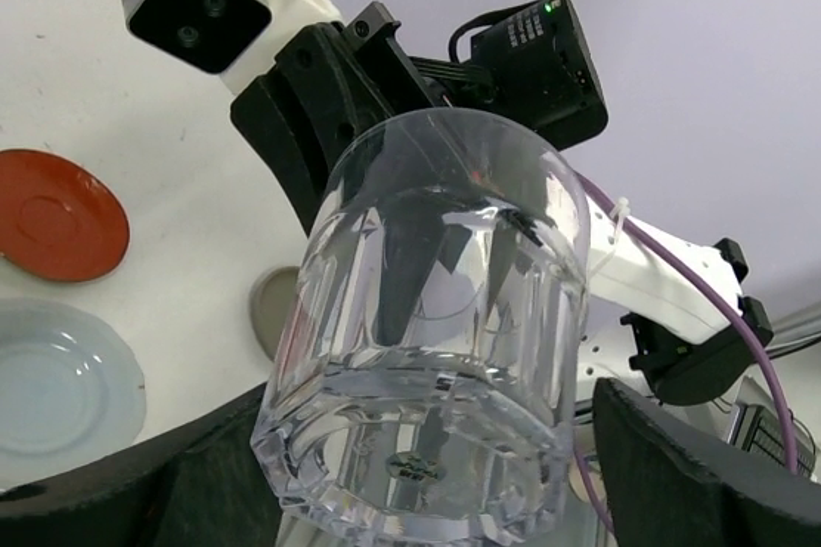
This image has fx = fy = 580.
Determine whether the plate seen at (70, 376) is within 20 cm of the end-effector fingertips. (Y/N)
N.

